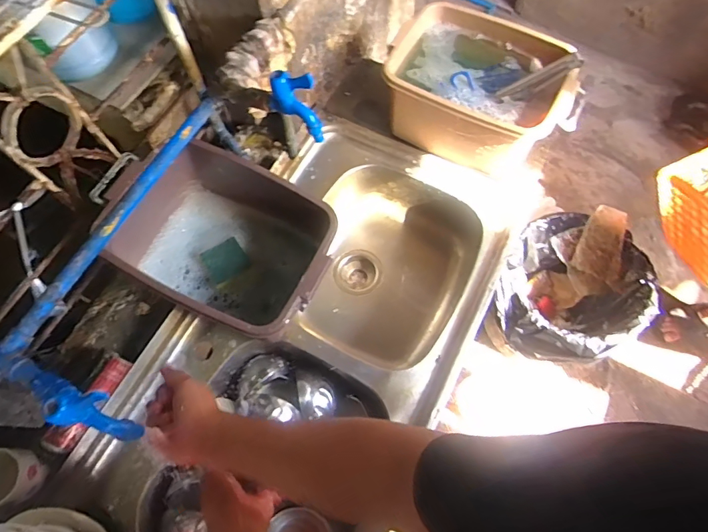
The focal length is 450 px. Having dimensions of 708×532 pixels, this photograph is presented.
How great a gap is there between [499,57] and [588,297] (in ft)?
2.547

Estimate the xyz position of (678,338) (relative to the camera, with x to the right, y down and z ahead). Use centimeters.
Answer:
(105.8, 23.6, 145.3)

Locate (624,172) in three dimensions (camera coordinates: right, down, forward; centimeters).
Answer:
(100.8, -34.9, 166.1)

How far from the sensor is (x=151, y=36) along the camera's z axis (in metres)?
0.852

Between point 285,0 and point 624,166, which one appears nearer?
point 285,0

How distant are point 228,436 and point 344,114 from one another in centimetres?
73.5

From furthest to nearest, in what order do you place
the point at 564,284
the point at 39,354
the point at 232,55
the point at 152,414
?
the point at 564,284, the point at 39,354, the point at 232,55, the point at 152,414

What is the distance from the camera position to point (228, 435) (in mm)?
529

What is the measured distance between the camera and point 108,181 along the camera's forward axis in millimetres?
695

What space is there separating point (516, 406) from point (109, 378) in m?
1.180

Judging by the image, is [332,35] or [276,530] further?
[332,35]

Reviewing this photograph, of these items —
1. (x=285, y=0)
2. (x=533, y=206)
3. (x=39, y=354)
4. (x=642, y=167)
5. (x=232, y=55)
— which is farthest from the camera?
(x=642, y=167)

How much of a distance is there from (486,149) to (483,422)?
0.938 meters

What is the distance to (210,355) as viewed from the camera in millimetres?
817

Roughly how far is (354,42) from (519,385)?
3.650ft

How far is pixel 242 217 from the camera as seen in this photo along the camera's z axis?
82.2 centimetres

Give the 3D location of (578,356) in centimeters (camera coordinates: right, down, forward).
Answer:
(55.4, 22.4, 110.4)

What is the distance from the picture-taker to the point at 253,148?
3.196 feet

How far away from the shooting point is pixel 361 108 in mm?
1031

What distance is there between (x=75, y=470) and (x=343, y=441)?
0.506 metres

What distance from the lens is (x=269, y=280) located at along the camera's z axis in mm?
795

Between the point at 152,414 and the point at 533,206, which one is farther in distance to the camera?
the point at 533,206

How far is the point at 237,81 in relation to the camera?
64.6 cm
